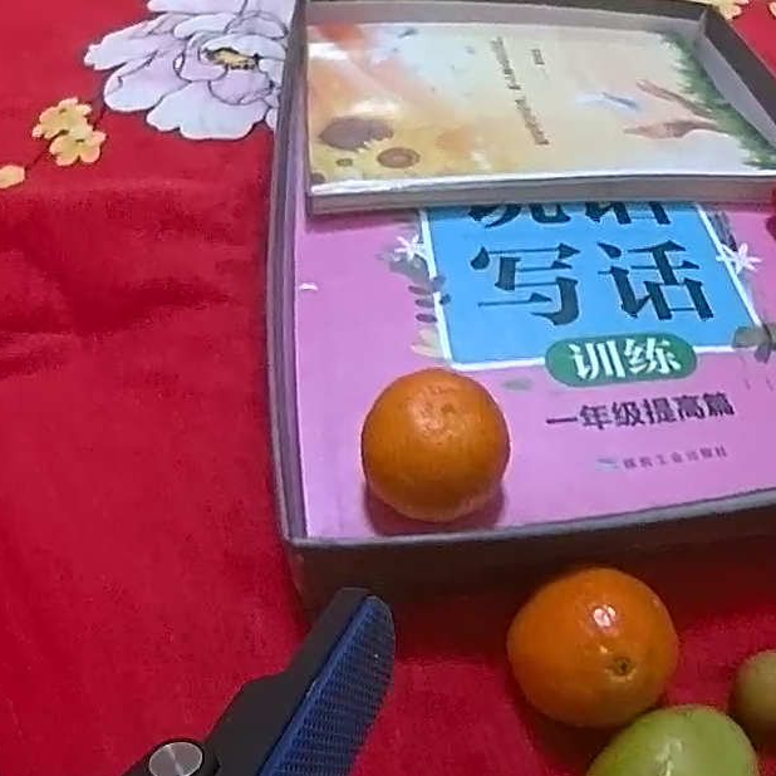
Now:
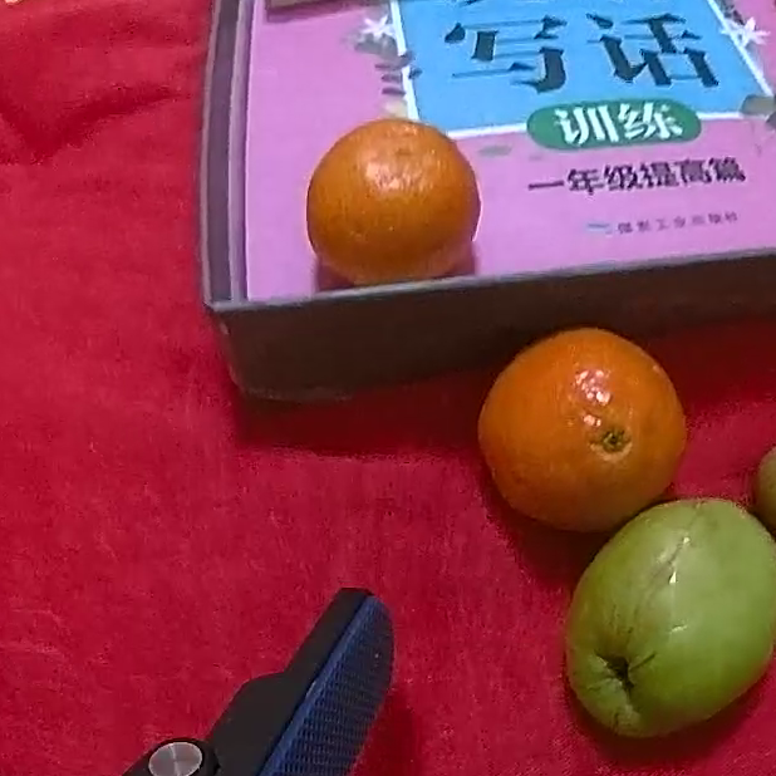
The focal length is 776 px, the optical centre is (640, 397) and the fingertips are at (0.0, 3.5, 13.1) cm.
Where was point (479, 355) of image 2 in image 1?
[506, 579]
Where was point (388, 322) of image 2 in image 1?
[436, 558]
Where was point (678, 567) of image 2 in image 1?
[672, 762]
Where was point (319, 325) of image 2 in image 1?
[380, 561]
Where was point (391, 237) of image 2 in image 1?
[438, 484]
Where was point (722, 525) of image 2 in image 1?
[706, 727]
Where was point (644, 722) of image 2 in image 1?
out of view
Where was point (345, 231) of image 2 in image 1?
[398, 474]
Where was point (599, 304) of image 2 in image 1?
[610, 546]
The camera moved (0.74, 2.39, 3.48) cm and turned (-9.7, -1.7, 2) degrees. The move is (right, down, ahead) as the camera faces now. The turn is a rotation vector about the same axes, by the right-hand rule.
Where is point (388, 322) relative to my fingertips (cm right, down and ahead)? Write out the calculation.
Match in image 1: (436, 558)
Lens distortion: too large to triangulate
Depth ≈ 14.3 cm
Right of the camera ≈ -4.8 cm
Down from the camera ≈ -1.4 cm
Offset = (right, down, depth) − fingertips = (-4.8, -1.4, 14.3) − (0.0, 3.5, 13.1) = (-4.8, -4.9, 1.2) cm
Between the fingers? no
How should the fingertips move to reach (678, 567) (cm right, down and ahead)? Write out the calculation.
Match in image 1: (672, 762)
Lens distortion: too large to triangulate
Depth ≈ 13.4 cm
Right of the camera = (x − centre x) × depth ÷ focal length = (678 − 640) × 13.4 ÷ 776 = 0.7 cm
Down from the camera = (y − centre y) × depth ÷ focal length = (567 − 397) × 13.4 ÷ 776 = 2.9 cm
Offset = (right, down, depth) − fingertips = (0.7, 2.9, 13.4) − (0.0, 3.5, 13.1) = (0.7, -0.6, 0.3) cm
Between the fingers? yes
